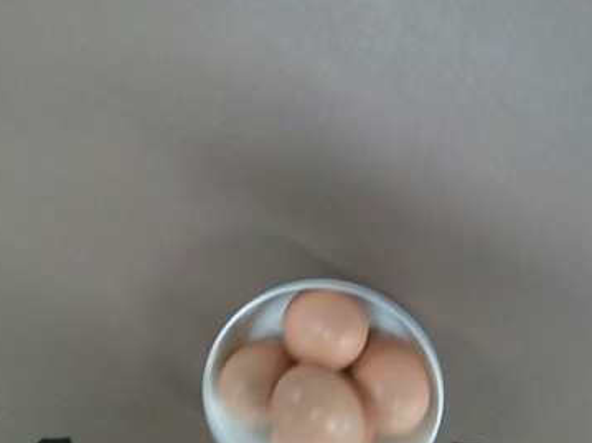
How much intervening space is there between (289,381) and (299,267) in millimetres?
75

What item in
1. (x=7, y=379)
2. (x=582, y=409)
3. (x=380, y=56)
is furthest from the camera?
(x=7, y=379)

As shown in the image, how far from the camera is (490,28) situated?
12.47 inches

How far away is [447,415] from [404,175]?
140 mm

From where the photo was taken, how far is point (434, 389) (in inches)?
12.32

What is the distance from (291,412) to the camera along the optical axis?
0.293 m

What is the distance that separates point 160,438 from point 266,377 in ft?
0.359

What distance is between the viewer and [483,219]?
33.5 cm

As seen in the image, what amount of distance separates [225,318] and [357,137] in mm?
126

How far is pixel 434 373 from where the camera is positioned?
30.9 cm

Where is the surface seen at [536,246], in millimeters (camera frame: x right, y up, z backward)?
(127, -13, -334)

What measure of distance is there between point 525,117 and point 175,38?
0.609 ft

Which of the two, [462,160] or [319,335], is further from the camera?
[462,160]

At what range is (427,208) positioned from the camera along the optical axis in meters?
0.337

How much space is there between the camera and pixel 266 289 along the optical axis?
1.172 feet

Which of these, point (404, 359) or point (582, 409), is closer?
point (404, 359)

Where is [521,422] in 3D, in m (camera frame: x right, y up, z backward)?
(0.127, -0.113, -0.354)

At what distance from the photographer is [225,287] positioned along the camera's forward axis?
360 millimetres

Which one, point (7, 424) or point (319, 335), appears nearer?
point (319, 335)

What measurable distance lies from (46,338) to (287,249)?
15.6cm

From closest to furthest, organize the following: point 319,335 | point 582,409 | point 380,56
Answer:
point 319,335 → point 380,56 → point 582,409

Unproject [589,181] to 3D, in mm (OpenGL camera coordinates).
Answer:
(151, 20, -325)

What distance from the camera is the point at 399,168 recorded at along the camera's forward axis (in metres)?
0.335
